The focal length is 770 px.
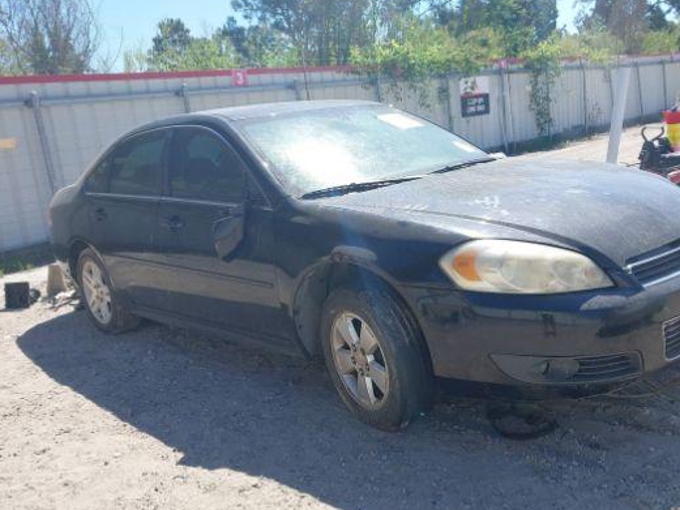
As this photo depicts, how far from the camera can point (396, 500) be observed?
124 inches

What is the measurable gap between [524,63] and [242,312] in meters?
16.8

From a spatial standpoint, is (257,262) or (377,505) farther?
(257,262)

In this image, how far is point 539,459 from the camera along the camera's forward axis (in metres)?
3.31

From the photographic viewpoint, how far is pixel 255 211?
13.7ft

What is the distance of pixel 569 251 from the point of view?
315 centimetres

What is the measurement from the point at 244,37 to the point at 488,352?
149ft

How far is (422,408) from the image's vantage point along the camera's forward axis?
3476 millimetres

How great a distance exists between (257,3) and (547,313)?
146 feet

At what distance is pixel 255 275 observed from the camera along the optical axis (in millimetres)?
4205

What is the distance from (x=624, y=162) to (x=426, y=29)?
1130 centimetres

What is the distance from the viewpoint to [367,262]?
3.54m

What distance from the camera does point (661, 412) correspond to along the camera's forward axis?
3.60 m

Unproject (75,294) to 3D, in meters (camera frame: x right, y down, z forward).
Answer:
(-2.52, 0.37, 7.38)

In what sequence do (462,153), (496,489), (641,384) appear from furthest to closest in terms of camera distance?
(462,153)
(641,384)
(496,489)

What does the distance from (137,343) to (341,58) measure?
21.5m

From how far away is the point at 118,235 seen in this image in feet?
17.9

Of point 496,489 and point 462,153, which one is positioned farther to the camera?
point 462,153

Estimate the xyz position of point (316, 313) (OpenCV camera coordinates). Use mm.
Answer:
(-120, 301, 3933)

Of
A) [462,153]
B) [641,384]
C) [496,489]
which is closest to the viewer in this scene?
[496,489]

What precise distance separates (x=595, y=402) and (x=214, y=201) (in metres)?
2.38

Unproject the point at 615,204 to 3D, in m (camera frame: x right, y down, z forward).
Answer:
(1.28, -0.24, 3.54)

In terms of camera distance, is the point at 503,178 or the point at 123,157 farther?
the point at 123,157
